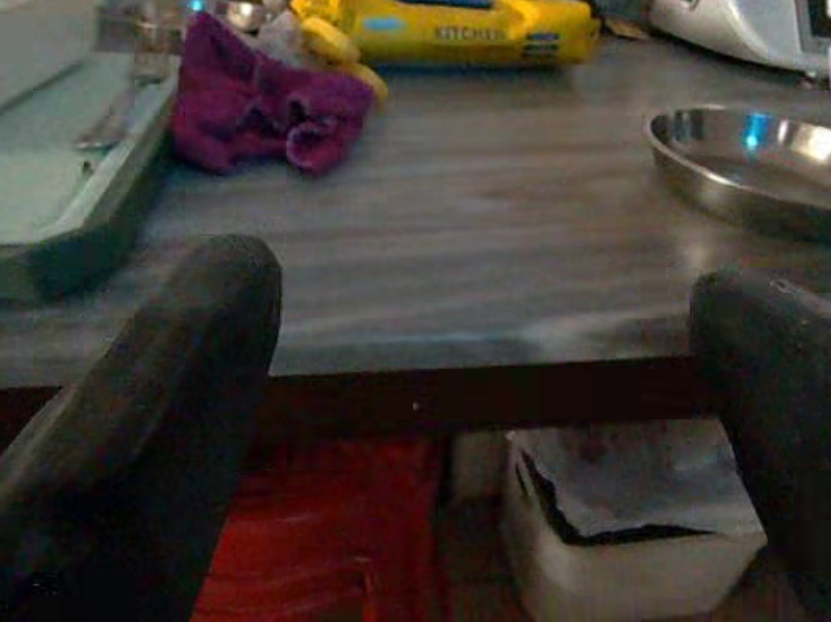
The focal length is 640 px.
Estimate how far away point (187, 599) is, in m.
0.07
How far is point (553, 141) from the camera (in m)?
0.41
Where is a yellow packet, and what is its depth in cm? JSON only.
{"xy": [439, 22], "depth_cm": 50.1}
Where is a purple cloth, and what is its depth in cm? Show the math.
Location: (260, 106)
Endpoints: (179, 80), (348, 152)
Apparent span = sqrt((348 - 179)^2 + (152 - 80)^2) = 184 px
True span ≈ 10.2 cm
Depth = focal length * true span / apparent span = 640 * 10.2 / 184 = 35.5 cm
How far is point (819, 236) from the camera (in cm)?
31.4
